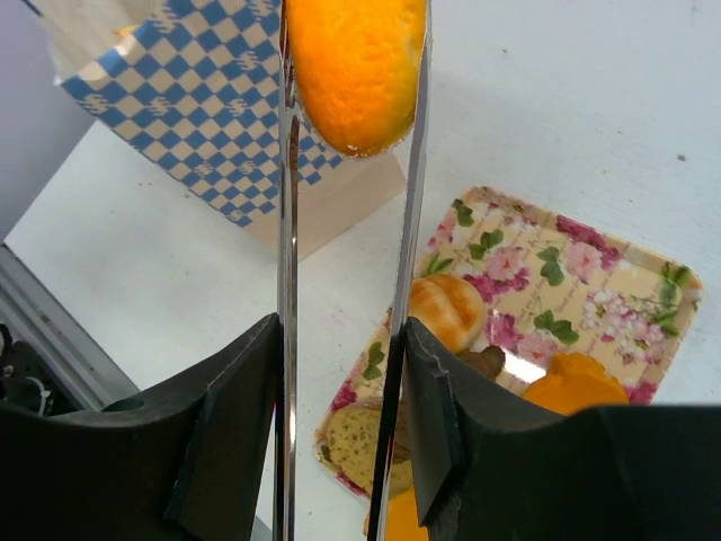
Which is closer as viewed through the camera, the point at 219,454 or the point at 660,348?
the point at 219,454

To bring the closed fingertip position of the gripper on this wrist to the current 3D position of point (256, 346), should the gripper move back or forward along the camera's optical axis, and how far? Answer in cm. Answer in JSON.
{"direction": "back", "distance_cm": 3.7}

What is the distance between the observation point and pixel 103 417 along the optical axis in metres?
0.06

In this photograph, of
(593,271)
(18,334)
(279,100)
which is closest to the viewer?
(279,100)

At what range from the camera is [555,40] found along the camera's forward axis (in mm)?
456

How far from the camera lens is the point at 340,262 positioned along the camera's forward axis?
0.46 meters

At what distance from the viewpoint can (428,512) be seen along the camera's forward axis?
0.09 meters

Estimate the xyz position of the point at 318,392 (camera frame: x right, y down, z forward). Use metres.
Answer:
(-0.041, 0.112, 0.425)

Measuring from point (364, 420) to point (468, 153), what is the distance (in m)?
0.28

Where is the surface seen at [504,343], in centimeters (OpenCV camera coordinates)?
(12.4, 5.7, 38.1)

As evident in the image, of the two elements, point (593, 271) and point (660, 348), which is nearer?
point (660, 348)

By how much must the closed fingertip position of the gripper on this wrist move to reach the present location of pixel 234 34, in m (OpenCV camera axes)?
(-0.065, -0.155, 0.099)

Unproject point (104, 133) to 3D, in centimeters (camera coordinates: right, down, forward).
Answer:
(-38.1, -21.3, 64.9)

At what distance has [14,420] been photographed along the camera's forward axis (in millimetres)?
38

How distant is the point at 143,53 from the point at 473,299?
0.28 meters

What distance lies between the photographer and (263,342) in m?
0.12

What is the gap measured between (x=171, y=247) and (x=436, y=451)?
1.723 ft

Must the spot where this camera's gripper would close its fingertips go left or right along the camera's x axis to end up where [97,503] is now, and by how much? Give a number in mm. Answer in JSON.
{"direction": "left", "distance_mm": 24}

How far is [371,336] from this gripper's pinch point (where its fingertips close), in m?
0.28

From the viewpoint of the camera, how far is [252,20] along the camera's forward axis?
246 mm

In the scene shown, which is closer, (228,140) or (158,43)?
(158,43)

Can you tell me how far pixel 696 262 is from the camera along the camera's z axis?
35.6 centimetres

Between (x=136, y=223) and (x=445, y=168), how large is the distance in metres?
0.40

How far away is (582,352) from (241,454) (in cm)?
33.7

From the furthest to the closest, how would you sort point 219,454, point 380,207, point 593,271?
point 380,207 > point 593,271 > point 219,454

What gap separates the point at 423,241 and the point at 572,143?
0.17m

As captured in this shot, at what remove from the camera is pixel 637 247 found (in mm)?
361
